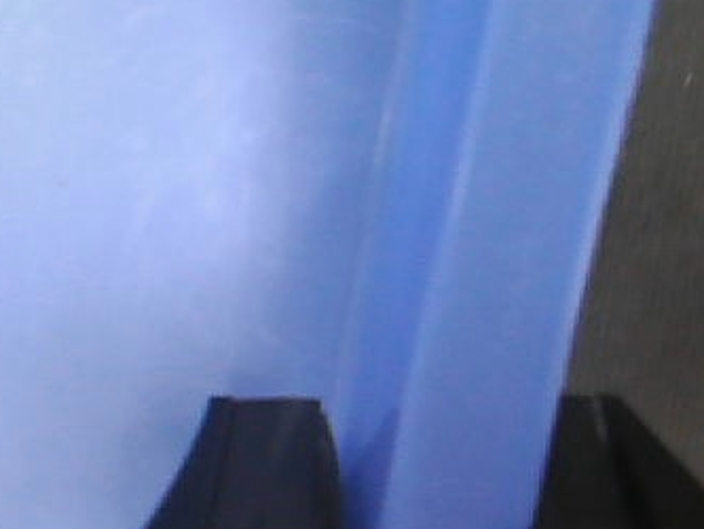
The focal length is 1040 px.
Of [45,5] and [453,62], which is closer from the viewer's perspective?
[453,62]

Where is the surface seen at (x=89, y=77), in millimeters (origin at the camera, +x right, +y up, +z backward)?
(-40, 28, -160)

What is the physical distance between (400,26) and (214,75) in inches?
1.18

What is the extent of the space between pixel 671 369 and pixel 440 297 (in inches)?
7.24

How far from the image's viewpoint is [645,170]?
250mm

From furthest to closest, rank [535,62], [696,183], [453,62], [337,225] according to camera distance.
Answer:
[696,183], [337,225], [453,62], [535,62]

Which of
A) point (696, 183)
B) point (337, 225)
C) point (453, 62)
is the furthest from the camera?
point (696, 183)

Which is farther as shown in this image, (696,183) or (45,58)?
(696,183)

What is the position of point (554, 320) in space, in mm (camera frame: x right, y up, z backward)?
(18, -5, -93)

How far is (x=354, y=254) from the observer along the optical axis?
0.502ft

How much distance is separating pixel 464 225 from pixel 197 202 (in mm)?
75

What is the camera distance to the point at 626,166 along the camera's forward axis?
0.234 meters

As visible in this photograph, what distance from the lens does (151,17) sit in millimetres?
158

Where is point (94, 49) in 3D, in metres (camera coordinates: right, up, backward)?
(-0.039, 0.033, -0.159)

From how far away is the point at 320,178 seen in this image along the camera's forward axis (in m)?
0.154

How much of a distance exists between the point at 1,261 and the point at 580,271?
10.4 cm

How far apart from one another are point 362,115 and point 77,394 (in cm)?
6.3

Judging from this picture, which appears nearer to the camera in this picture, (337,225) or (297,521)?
(297,521)

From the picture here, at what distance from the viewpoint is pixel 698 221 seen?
0.263 m

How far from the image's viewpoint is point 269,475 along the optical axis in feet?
0.317

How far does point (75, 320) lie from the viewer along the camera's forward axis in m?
0.167

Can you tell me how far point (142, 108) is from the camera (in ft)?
0.523
